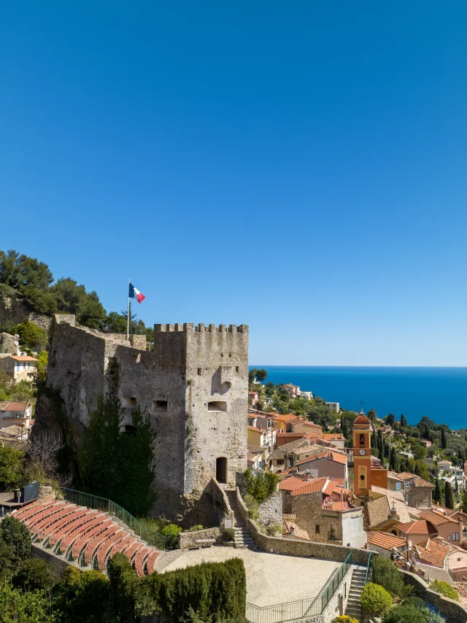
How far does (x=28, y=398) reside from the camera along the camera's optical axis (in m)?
56.4

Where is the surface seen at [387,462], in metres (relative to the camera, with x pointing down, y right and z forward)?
(23.54, 23.99, 75.12)

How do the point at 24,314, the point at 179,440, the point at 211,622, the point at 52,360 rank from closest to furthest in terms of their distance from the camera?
the point at 211,622 → the point at 179,440 → the point at 52,360 → the point at 24,314

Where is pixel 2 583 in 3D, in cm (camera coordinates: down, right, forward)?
(1063, -903, 1889)

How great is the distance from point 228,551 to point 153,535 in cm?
385

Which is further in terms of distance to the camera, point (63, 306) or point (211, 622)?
point (63, 306)

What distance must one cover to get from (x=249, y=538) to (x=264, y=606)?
273 inches

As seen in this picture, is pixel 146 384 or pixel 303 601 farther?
pixel 146 384

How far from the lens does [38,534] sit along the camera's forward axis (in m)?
21.1

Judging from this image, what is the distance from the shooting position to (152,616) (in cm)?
1656

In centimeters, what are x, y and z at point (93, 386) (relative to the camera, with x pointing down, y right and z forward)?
(470, -878, 3036)

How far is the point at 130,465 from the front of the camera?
2805cm

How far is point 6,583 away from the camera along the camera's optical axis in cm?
1888

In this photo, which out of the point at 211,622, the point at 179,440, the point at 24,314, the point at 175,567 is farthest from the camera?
the point at 24,314

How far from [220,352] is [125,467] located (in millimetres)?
8621

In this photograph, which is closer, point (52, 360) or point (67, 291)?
point (52, 360)

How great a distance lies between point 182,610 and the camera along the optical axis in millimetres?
16078

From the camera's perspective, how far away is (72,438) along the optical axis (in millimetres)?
31656

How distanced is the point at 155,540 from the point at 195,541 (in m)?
1.98

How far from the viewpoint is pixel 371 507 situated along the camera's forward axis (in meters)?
42.3

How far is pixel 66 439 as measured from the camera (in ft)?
106

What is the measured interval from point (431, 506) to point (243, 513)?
37.8 metres

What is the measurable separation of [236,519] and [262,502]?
1988mm
